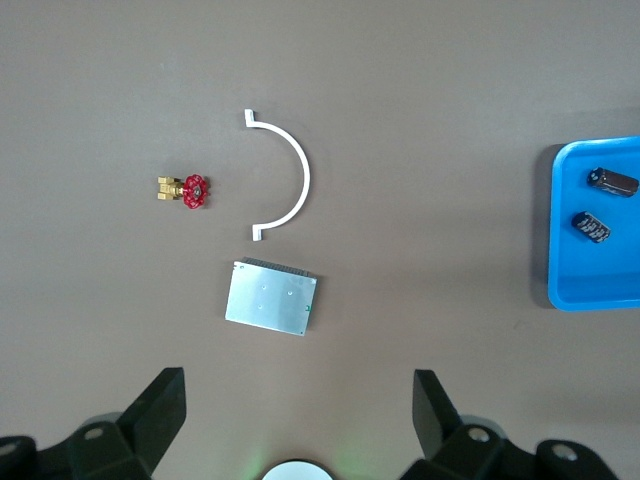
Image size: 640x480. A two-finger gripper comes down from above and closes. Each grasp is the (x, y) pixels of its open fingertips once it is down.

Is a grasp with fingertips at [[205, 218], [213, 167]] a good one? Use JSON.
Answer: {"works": false, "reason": "slips"}

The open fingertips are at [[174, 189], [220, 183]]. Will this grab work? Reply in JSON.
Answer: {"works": true}

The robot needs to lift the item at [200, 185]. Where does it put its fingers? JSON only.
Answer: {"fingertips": [[190, 171], [204, 210]]}

